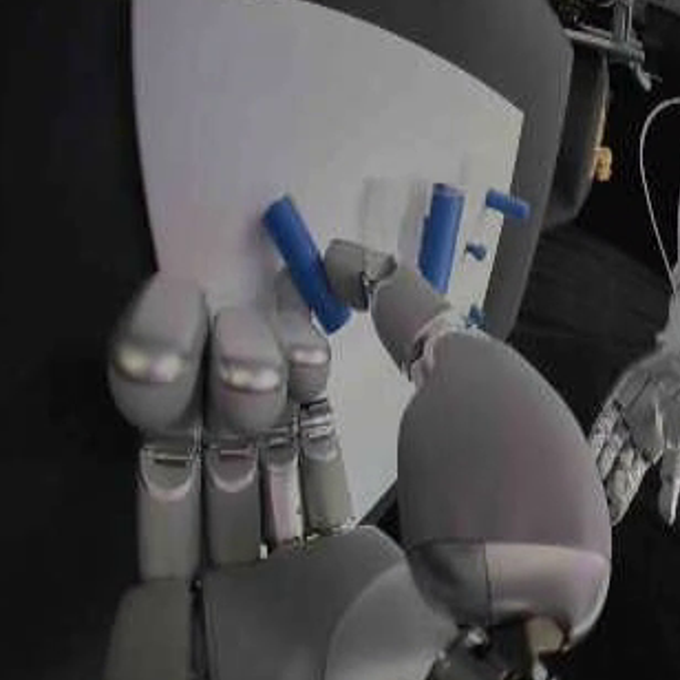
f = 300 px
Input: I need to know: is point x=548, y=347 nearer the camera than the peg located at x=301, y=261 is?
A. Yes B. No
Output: B
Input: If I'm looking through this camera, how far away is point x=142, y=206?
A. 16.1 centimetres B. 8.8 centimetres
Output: B
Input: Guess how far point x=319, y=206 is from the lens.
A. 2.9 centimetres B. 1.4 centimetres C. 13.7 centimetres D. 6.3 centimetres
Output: C
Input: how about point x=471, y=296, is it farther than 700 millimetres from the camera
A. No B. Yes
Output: A
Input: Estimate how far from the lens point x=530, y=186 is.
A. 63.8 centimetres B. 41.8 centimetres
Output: B
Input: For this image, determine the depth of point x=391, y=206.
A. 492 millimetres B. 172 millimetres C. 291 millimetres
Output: B
